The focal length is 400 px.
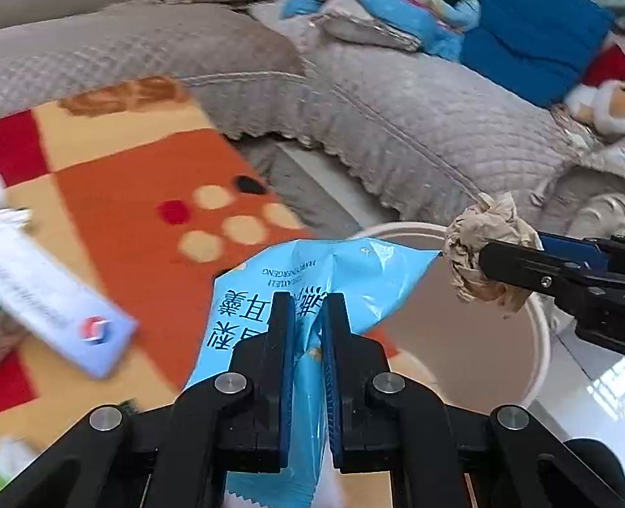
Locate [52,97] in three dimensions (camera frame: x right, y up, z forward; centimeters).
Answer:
(-64.2, 36.5, 78.6)

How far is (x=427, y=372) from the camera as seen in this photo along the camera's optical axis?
60.9cm

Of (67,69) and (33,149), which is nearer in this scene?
(33,149)

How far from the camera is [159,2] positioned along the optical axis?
1.167 meters

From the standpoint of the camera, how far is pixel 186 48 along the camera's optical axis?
0.945 meters

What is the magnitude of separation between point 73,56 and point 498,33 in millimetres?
1195

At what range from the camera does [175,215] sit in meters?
0.338

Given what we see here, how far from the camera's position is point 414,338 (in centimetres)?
60.7

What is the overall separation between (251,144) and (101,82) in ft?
1.793

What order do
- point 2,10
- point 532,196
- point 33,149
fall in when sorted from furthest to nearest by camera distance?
1. point 2,10
2. point 532,196
3. point 33,149

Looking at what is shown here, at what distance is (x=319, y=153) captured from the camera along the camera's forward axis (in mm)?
1261

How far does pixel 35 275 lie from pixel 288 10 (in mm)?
1347

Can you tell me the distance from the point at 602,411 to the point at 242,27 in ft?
4.752

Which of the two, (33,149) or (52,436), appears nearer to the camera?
(52,436)

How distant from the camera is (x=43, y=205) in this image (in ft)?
1.050

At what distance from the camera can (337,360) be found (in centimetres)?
9.5

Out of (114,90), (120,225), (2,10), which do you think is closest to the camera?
(120,225)

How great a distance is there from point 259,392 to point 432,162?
2.782ft

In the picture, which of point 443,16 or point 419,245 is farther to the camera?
point 443,16

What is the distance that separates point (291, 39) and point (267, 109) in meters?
0.262

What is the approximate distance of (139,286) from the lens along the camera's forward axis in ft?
0.933

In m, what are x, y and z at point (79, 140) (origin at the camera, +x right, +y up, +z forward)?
(-0.267, 0.123, 0.393)

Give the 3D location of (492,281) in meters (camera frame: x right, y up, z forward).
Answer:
(0.087, -0.015, 0.183)
